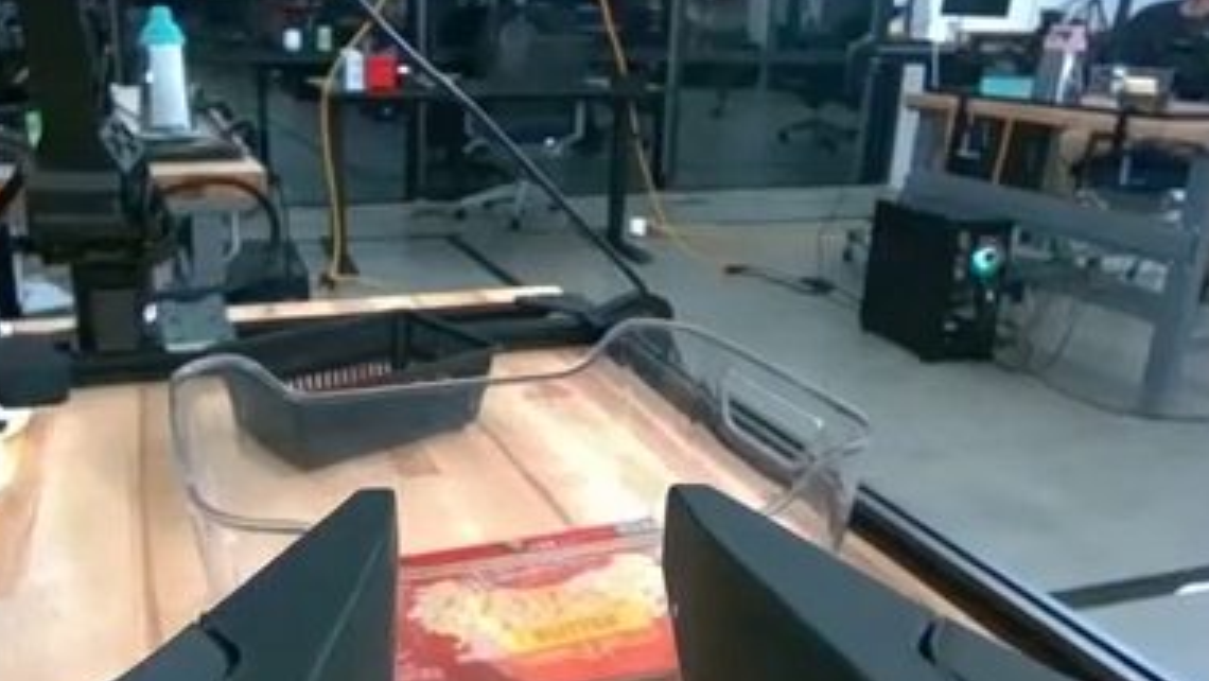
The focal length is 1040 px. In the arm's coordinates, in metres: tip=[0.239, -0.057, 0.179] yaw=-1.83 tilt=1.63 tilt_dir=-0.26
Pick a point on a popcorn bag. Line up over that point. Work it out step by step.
Popcorn bag: pixel (536, 618)
Going straight down, the gripper lands: below the picture
Offset right in the picture ≈ 0.015 m
Offset up in the picture ≈ 0.264 m
Picture right, in the arm's axes = (cos(yaw), sin(yaw)) = (cos(-1.83), sin(-1.83)) = (-0.256, -0.967)
Picture up, in the arm's axes = (-sin(yaw), cos(yaw)) = (0.967, -0.256)
Move = offset right × picture right + offset up × picture up = 0.015 × (-0.256, -0.967) + 0.264 × (0.967, -0.256) = (0.251, -0.082) m
Target = tip + move = (0.239, -0.057) + (0.251, -0.082) = (0.490, -0.139) m
Length of the move = √(0.251² + (-0.082)²) = 0.264 m
Already lined up (within 0.02 m)? 0.264 ≥ 0.02, so no
